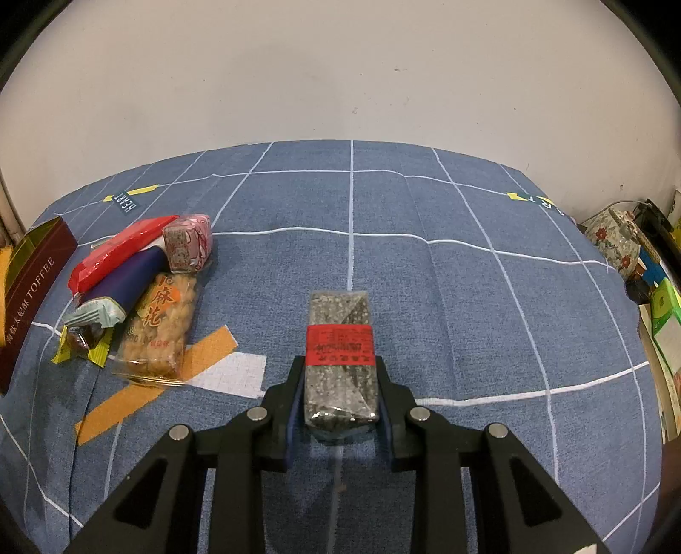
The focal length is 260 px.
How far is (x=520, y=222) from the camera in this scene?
0.226m

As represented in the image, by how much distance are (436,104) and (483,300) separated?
0.327m

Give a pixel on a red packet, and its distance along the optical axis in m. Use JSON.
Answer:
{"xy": [119, 251], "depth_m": 0.139}

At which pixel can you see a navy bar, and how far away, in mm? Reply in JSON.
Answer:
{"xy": [123, 281], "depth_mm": 121}

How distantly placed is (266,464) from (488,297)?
0.165 metres

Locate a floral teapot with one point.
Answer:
[613, 243]

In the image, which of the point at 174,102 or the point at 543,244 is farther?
the point at 174,102

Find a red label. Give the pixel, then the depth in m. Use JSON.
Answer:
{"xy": [341, 362], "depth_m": 0.095}

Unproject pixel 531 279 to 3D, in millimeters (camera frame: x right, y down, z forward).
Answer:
(160, -12, 170)

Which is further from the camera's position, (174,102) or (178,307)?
(174,102)

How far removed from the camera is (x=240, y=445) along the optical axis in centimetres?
6.2

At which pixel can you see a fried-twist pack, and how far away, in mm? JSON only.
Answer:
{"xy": [161, 329], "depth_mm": 123}

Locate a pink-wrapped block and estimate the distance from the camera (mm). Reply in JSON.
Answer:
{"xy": [187, 247], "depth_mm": 146}

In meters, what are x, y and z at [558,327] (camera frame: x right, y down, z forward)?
(0.163, 0.025, 0.139)

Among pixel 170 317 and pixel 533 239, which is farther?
pixel 533 239

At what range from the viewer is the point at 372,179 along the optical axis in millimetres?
267

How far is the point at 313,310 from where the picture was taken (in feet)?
0.359

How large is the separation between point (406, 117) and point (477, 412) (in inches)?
15.44

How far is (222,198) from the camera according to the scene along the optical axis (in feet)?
0.809

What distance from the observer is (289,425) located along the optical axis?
7.5cm

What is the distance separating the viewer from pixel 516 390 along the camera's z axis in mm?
115

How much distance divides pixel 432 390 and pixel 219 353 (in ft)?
0.379

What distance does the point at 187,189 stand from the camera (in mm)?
272
